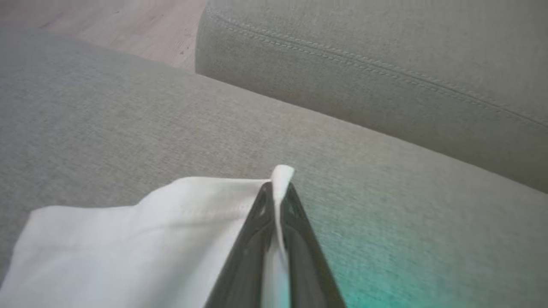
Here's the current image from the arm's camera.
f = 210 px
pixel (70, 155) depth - 10.3 centimetres.
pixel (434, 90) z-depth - 20.1 centimetres.
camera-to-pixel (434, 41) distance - 20.0 centimetres.
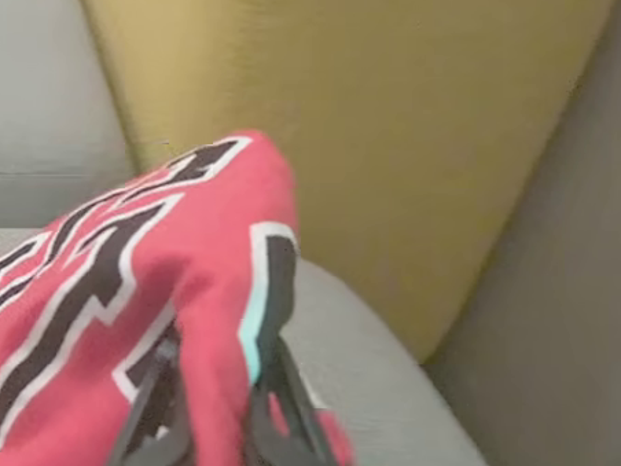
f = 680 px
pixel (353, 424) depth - 29.9 centimetres.
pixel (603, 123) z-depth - 59.4 centimetres.
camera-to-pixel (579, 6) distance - 53.7 centimetres.
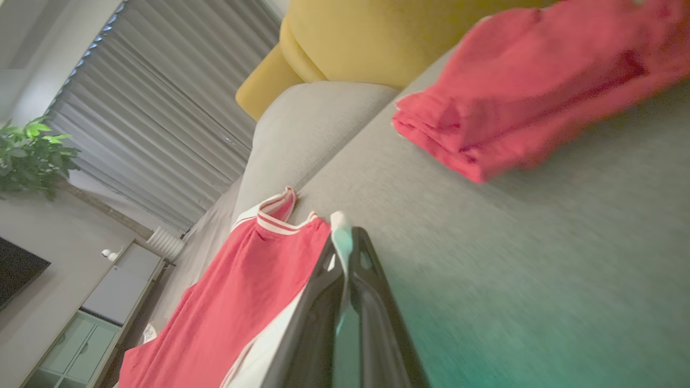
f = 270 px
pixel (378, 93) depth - 57.9 centimetres.
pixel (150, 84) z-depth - 288.9 centimetres.
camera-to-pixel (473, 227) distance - 15.1 centimetres.
